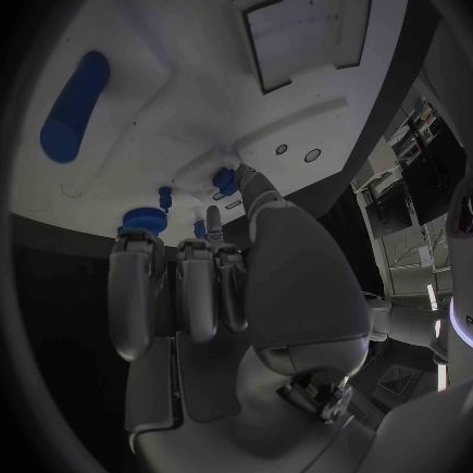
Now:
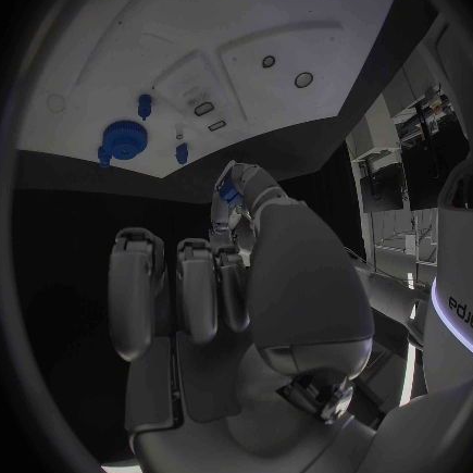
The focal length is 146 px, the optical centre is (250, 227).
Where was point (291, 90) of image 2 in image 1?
[301, 166]
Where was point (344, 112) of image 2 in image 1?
[348, 165]
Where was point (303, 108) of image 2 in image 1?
[312, 175]
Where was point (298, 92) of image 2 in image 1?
[307, 166]
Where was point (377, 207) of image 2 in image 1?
[387, 230]
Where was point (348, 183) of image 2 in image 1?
[355, 215]
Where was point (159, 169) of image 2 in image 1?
[176, 240]
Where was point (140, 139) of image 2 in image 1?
[161, 223]
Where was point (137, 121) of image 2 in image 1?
[157, 207]
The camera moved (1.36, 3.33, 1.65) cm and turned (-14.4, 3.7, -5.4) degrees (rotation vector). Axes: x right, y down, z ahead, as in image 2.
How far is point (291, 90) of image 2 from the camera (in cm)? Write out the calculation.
Match in image 1: (301, 166)
Lens distortion: too large to triangulate
Depth ≈ 14.9 cm
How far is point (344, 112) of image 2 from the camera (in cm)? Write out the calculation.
Match in image 1: (348, 165)
Lens distortion: too large to triangulate
Depth ≈ 20.5 cm
